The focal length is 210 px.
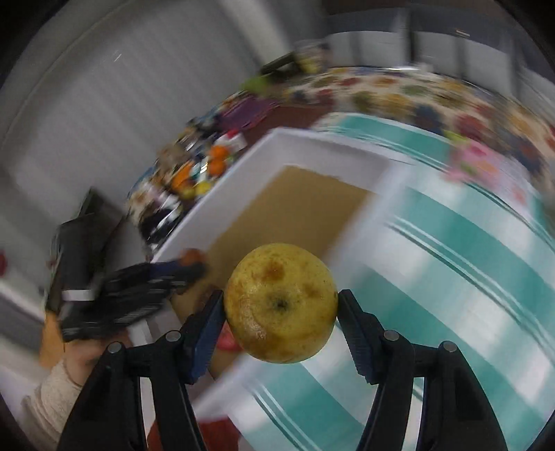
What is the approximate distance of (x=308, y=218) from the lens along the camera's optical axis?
1.302 ft

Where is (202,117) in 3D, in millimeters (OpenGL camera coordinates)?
(-485, 752, -1115)

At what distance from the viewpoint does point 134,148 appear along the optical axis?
2.076m

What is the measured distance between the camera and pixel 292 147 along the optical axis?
445 millimetres

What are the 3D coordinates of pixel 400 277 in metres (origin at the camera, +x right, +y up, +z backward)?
(0.178, -0.057, -0.278)

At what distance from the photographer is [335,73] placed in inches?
37.89

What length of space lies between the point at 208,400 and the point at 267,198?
0.405 metres

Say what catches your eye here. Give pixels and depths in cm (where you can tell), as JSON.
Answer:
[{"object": "large yellow fruit", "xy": [281, 304], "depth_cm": 9.6}, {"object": "teal-checked cloth", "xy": [468, 250]}]

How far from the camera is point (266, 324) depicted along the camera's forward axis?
95 millimetres

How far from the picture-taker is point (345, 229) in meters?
0.353

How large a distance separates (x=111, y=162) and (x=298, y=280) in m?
3.023

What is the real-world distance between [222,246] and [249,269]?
0.368m

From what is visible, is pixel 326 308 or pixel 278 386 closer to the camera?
pixel 326 308

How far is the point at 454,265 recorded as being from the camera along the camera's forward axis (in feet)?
0.797

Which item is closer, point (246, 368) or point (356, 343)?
point (356, 343)

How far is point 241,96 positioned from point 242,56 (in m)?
1.869

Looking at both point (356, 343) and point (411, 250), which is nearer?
point (356, 343)

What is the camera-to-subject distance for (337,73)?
94.2 cm
